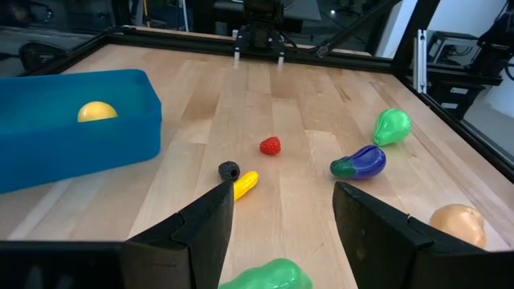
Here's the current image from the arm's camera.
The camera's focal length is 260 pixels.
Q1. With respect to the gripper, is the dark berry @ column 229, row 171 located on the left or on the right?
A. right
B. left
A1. B

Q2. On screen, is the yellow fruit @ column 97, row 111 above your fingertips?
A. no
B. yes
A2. B

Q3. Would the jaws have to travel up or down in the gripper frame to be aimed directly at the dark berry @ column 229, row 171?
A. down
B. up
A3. A

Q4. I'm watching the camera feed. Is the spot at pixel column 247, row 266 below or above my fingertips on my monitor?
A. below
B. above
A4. A

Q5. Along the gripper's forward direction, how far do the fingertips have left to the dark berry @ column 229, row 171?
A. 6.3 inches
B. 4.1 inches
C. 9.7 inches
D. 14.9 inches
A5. A

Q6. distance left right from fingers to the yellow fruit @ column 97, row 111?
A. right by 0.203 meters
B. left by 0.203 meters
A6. B

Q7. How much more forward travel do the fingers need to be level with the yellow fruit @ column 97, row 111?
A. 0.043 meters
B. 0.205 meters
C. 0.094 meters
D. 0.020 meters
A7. B

